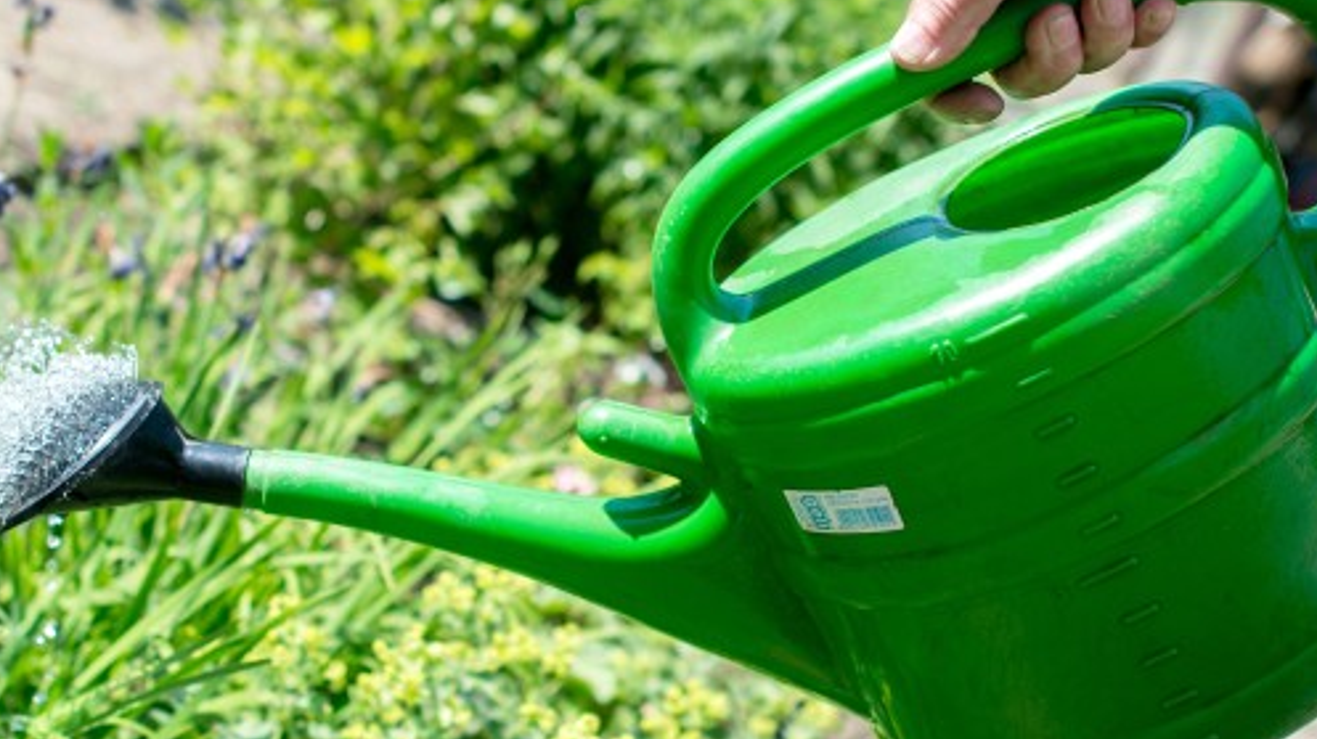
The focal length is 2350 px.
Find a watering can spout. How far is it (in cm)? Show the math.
Position in the image: (488, 520)
Edge pixels: (67, 448), (806, 607)
Apparent size = √((806 − 67)² + (607 − 448)²) = 756 px
True size ≈ 32.6 cm
Distance from the camera = focal length × true size ÷ apparent size = 2350 × 32.6 ÷ 756 = 101.3 cm
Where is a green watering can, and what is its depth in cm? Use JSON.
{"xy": [979, 425], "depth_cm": 90.6}
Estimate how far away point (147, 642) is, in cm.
128.3
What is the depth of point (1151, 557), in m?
0.93
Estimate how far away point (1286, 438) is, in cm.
95.1
